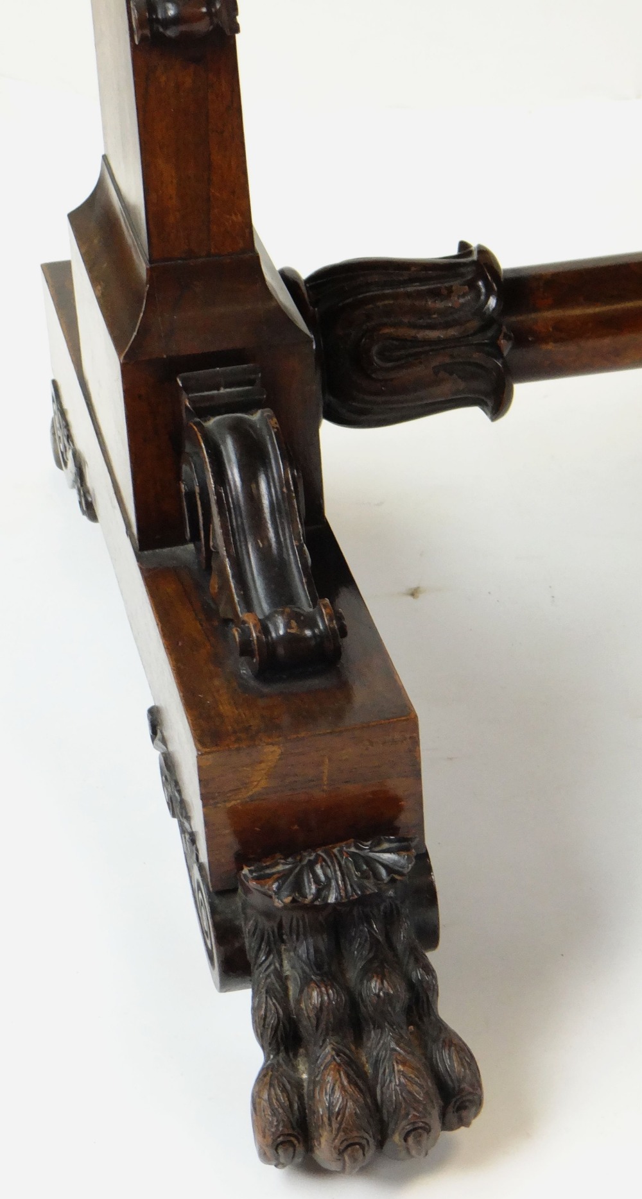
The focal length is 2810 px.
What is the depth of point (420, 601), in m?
1.905
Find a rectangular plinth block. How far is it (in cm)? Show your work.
Pixel: (232, 713)
Opposite edges: (45, 272), (347, 838)
Size in the image = √((347 - 45)² + (838 - 272)²) = 642 px
Real size ≈ 34.4 cm
Distance from the camera = focal length · real size / size in the image = 2810 · 34.4 / 642 = 150.6 cm
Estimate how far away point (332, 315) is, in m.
1.708
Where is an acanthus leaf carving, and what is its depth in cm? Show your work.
Pixel: (408, 336)
Opposite edges: (314, 331), (509, 340)
Size in the image = √((509 - 314)² + (340 - 331)²) = 195 px
Real size ≈ 12.0 cm
Distance from the camera = focal length · real size / size in the image = 2810 · 12.0 / 195 = 172.9 cm
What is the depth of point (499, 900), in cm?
163.2
